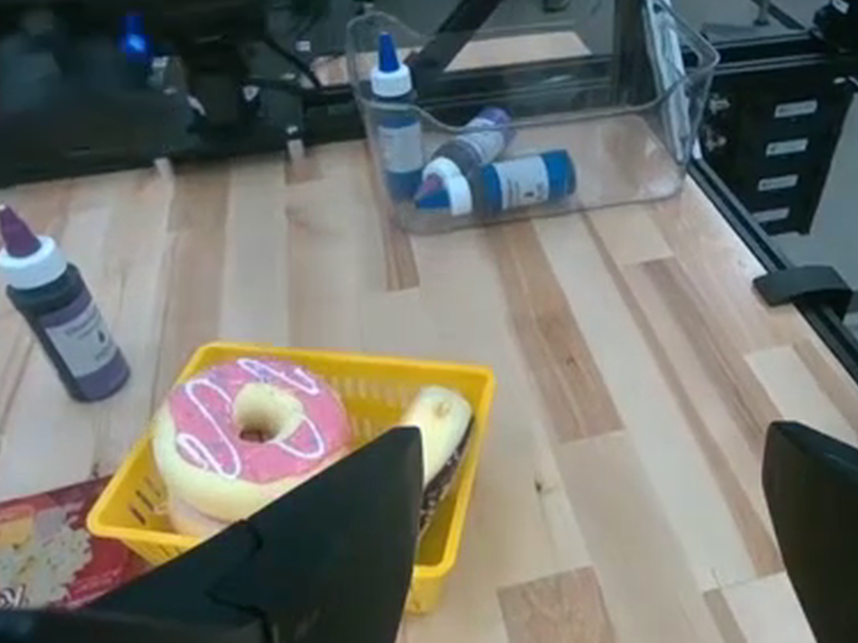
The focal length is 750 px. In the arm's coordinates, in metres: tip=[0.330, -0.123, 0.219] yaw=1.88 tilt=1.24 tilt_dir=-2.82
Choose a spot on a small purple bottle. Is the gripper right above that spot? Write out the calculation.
Small purple bottle: at (58, 318)
Going straight down, the gripper lands: below the image
Error right in the image ≈ -0.265 m
Error up in the image ≈ 0.231 m
Image right, in the arm's axes = (cos(yaw), sin(yaw)) = (cos(1.88), sin(1.88)) = (-0.304, 0.953)
Image up, in the arm's axes = (-sin(yaw), cos(yaw)) = (-0.953, -0.304)
Move = error right × image right + error up × image up = -0.265 × (-0.304, 0.953) + 0.231 × (-0.953, -0.304) = (-0.140, -0.323) m
Target = tip + move = (0.330, -0.123) + (-0.140, -0.323) = (0.190, -0.446) m
Length of the move = √((-0.140)² + (-0.323)²) = 0.352 m
Lined up (within 0.02 m)? 0.352 ≥ 0.02, so no
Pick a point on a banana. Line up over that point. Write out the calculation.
Banana: at (443, 432)
Going straight down, the gripper lands: below the image
Error right in the image ≈ -0.051 m
Error up in the image ≈ 0.139 m
Image right, in the arm's axes = (cos(yaw), sin(yaw)) = (cos(1.88), sin(1.88)) = (-0.304, 0.953)
Image up, in the arm's axes = (-sin(yaw), cos(yaw)) = (-0.953, -0.304)
Move = error right × image right + error up × image up = -0.051 × (-0.304, 0.953) + 0.139 × (-0.953, -0.304) = (-0.117, -0.091) m
Target = tip + move = (0.330, -0.123) + (-0.117, -0.091) = (0.213, -0.214) m
Length of the move = √((-0.117)² + (-0.091)²) = 0.148 m
Lined up before the move (within 0.02 m)? 0.148 ≥ 0.02, so no
